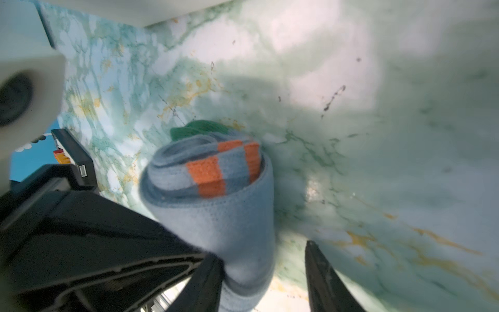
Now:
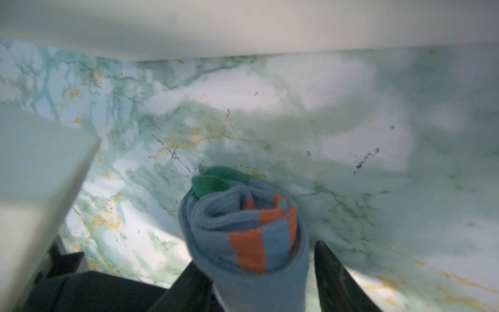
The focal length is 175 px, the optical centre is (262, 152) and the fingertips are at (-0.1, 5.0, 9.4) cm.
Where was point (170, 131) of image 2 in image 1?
[170, 90]
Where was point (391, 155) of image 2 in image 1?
[358, 92]
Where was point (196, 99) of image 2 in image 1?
[188, 56]
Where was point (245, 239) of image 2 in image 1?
[202, 166]
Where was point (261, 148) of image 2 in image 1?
[239, 98]
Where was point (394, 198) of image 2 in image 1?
[362, 142]
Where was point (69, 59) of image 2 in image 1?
[103, 34]
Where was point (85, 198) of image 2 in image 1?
[118, 157]
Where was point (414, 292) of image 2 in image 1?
[385, 250]
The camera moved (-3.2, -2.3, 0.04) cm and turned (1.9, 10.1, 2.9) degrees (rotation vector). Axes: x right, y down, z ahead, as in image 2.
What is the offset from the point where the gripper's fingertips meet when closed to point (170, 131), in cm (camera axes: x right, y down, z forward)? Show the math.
Same point in image 1: (170, 90)
Lens distortion: small
Without the rotation = (170, 90) rotated by (-1.9, -10.1, -2.9) degrees = (124, 95)
Parallax in x = 124 − 170 = -46 px
Pixels from centre = 124 − 262 = -138 px
Depth = (focal length × move right − pixels from centre × move ahead) ÷ parallax = (175 × (-3.2) − (-138) × 0.04) ÷ (-46) = (-560 − (-5.52)) ÷ (-46) = -554.48 ÷ (-46) = 12.1 cm
Right of the camera = (x − centre x) × depth ÷ focal length = (170 − 262) × 12.1 ÷ 175 = -6.4 cm
Down from the camera = (y − centre y) × depth ÷ focal length = (131 − 152) × 12.1 ÷ 175 = -1.5 cm
Offset = (right, down, depth) − fingertips = (-6.4, -1.5, 12.1) − (-0.1, 5.0, 9.4) = (-6.3, -6.5, 2.7) cm
Is that point where the fingertips would close? no
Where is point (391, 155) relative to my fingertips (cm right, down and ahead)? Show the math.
Same point in image 1: (358, 92)
Lens distortion: small
Without the rotation = (358, 92) rotated by (-1.9, -10.1, -2.9) degrees = (318, 99)
Parallax in x = 318 − 391 = -73 px
Pixels from centre = 318 − 262 = 56 px
Depth = (focal length × move right − pixels from centre × move ahead) ÷ parallax = (175 × (-3.2) − 56 × 0.04) ÷ (-73) = (-560 − 2.24) ÷ (-73) = -562.24 ÷ (-73) = 7.7 cm
Right of the camera = (x − centre x) × depth ÷ focal length = (391 − 262) × 7.7 ÷ 175 = 5.7 cm
Down from the camera = (y − centre y) × depth ÷ focal length = (155 − 152) × 7.7 ÷ 175 = 0.1 cm
Offset = (right, down, depth) − fingertips = (5.7, 0.1, 7.7) − (-0.1, 5.0, 9.4) = (5.8, -4.9, -1.7) cm
Is that point where the fingertips would close? no
